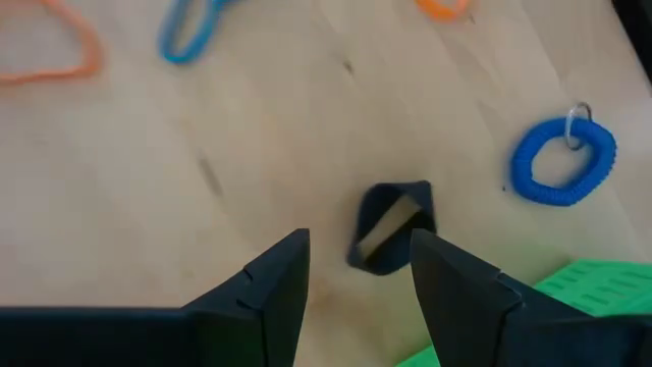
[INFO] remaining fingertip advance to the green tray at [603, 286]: 0.03 m
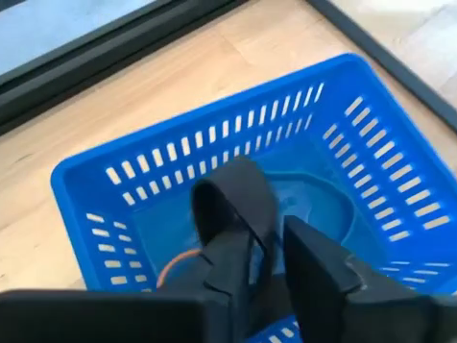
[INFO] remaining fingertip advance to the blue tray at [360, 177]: 0.07 m
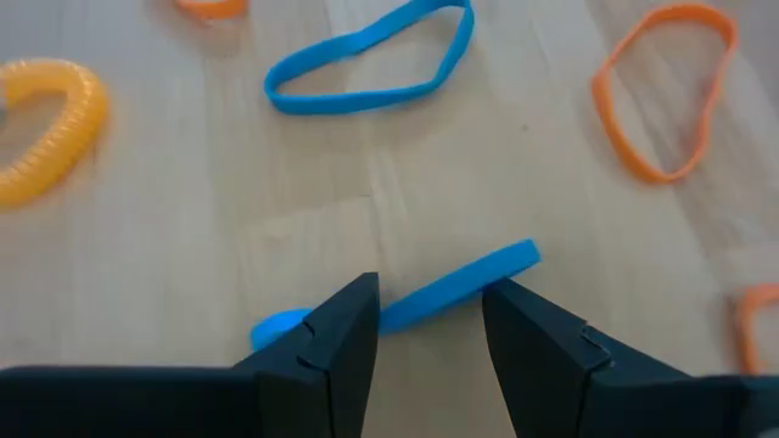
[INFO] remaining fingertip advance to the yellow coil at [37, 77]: 0.04 m
